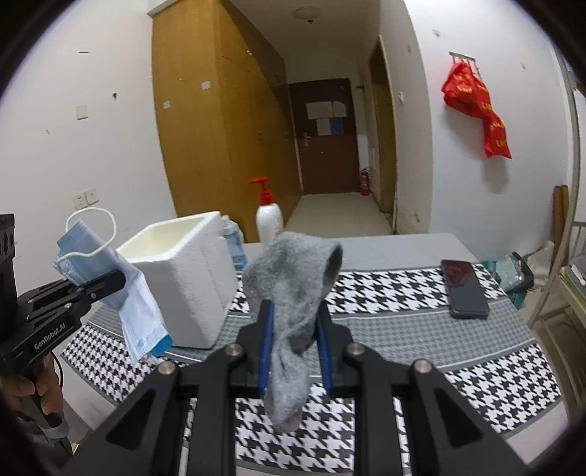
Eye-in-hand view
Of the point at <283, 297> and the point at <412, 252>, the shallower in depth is the point at <283, 297>.
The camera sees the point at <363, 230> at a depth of 240.4 cm.
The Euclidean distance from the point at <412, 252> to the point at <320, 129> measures 358.6 cm.
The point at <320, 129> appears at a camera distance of 341.4 cm.
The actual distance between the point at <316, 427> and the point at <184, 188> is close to 174.0 cm.
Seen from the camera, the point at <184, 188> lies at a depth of 153.9 cm.
